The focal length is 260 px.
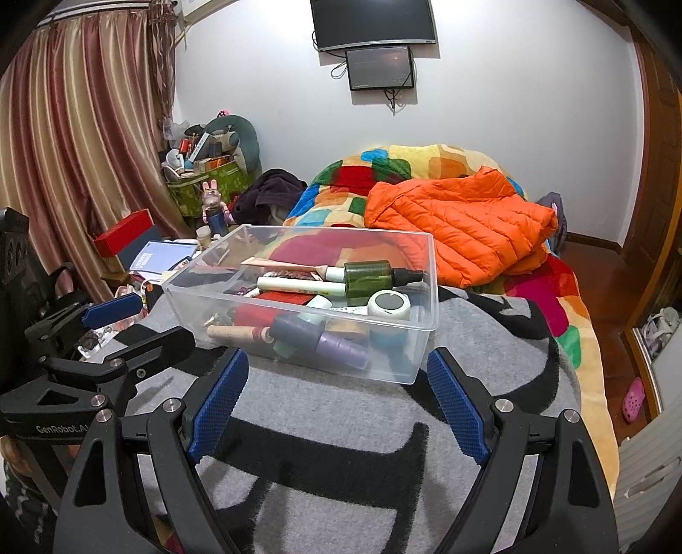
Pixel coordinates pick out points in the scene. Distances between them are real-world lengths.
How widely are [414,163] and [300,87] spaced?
1198mm

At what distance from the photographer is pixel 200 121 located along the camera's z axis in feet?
5.554

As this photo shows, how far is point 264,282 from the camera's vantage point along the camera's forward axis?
1.015 ft

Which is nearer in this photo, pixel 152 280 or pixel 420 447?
pixel 420 447

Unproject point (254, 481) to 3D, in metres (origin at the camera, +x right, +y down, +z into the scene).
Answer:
(-0.056, 0.138, 0.138)

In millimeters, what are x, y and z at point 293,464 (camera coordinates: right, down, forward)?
(-29, 127, 152)

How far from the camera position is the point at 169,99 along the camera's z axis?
1465mm

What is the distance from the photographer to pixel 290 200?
995mm

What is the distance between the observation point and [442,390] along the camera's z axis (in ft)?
0.308

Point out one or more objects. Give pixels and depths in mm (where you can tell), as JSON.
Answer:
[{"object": "clear bin", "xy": [421, 272]}, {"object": "orange jacket", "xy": [460, 225], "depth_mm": 491}, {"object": "green bottle", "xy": [368, 277], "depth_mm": 294}, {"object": "white round case", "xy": [389, 305], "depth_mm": 235}]

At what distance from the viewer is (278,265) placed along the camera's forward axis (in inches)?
13.27

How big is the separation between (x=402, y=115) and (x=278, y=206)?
1.066 metres

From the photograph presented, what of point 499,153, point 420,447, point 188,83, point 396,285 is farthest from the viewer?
point 188,83

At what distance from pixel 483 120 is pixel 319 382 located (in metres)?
1.763

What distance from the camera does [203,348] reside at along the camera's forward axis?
25.6cm

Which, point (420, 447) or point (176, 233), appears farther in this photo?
point (176, 233)

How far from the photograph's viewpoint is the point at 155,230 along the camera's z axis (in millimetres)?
1011

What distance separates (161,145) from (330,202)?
1.791 metres
